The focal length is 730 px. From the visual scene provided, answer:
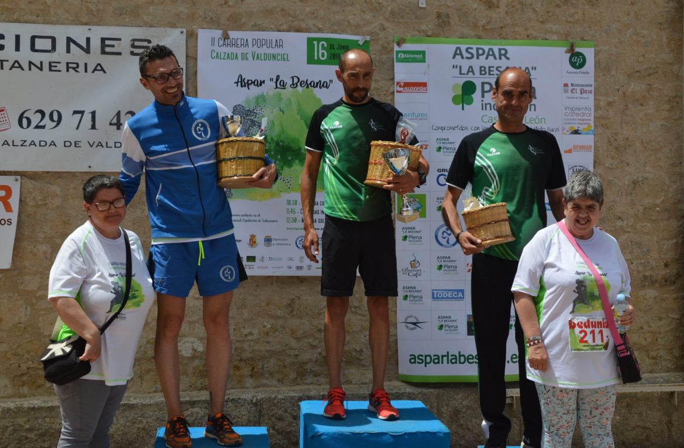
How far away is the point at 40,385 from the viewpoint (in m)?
5.13

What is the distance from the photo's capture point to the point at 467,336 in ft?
17.8

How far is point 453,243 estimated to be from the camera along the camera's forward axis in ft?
17.9

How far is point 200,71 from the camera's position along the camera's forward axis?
17.1ft

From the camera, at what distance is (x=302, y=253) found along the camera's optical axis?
530cm

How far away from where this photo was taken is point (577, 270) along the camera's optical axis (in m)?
3.34

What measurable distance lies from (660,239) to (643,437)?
1495 mm

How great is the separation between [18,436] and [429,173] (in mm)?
3383

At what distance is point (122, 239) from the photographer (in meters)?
3.54

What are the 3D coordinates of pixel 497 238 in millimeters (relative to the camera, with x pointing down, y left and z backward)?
(72, -796, -3750)

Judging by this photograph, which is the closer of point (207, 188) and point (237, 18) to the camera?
point (207, 188)

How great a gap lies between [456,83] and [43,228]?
3.15 meters

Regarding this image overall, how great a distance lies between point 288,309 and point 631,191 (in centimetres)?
278

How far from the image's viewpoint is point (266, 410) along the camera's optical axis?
513 cm

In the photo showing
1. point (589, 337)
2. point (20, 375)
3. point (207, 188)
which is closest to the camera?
point (589, 337)

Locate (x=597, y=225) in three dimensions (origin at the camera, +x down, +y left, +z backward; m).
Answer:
(0.01, -1.98, -5.67)

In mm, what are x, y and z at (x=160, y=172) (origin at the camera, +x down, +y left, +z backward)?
(-275, 959, -3877)

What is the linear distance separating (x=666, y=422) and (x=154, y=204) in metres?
4.03

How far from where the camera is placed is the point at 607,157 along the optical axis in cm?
564

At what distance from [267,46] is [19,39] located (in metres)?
1.71

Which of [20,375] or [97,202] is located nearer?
[97,202]

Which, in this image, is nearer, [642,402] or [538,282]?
[538,282]

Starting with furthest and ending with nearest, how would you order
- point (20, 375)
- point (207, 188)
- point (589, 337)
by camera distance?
point (20, 375), point (207, 188), point (589, 337)
